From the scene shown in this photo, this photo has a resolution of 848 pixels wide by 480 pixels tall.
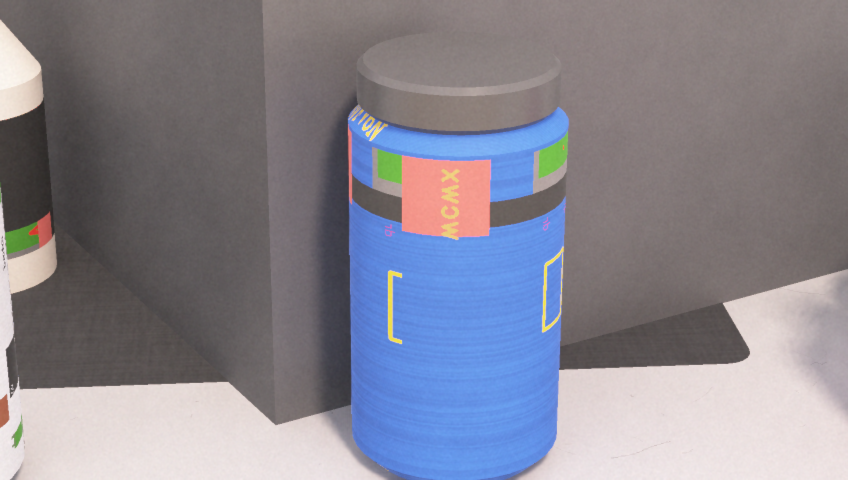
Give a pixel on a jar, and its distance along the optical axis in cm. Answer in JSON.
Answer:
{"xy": [456, 254], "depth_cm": 54.4}

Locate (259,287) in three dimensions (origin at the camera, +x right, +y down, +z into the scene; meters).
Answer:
(-0.056, 0.016, 0.609)

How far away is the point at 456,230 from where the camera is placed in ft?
1.775

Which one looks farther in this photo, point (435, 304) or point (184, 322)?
point (184, 322)

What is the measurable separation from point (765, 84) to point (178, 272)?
0.237 meters

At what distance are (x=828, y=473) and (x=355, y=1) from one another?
221 millimetres

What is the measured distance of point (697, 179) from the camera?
68.7 centimetres

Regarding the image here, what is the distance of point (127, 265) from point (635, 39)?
22.6 centimetres

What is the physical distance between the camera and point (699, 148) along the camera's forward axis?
2.237 ft

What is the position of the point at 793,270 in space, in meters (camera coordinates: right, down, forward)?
(0.152, 0.013, 0.732)

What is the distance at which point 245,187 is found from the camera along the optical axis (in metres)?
0.603

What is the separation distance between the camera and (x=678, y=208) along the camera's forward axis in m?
0.687

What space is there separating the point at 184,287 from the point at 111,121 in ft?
0.263

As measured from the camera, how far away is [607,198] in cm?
66.6

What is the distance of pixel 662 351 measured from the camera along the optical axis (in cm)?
67.5

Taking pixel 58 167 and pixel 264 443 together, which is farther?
pixel 58 167

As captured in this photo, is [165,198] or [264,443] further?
[165,198]

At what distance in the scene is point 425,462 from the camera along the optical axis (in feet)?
1.882
